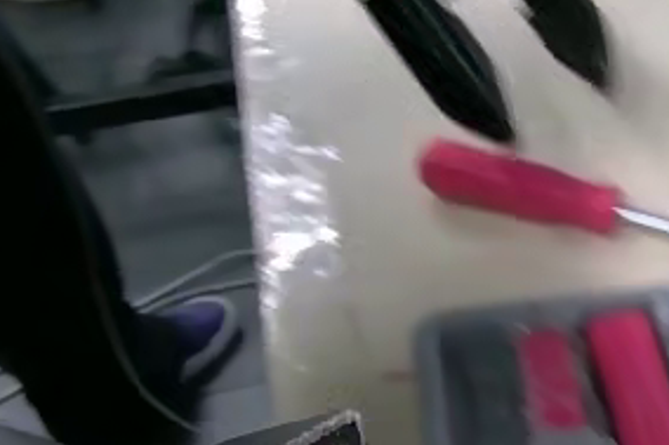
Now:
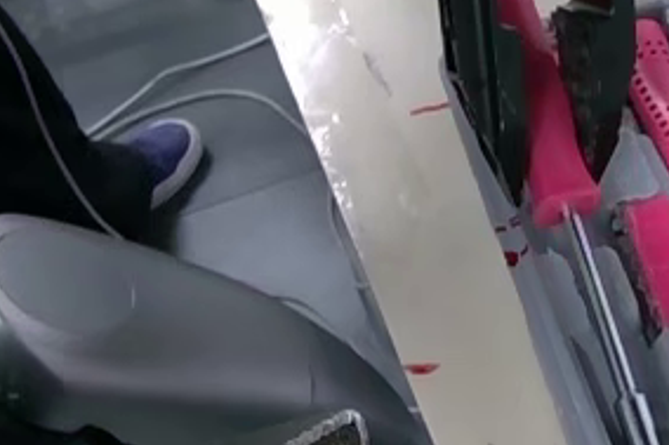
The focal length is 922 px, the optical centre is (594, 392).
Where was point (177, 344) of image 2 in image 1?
out of view
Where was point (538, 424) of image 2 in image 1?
out of view
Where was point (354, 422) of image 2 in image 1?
on the gripper
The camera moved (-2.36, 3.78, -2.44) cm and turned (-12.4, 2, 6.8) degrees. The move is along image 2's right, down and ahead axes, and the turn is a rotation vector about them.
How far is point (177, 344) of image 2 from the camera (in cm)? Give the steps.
In image 1: out of view, so can't triangulate
Depth by eye ≈ 40.1 cm
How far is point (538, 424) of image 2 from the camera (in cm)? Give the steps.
In image 1: out of view, so can't triangulate
Depth by eye ≈ 26.3 cm
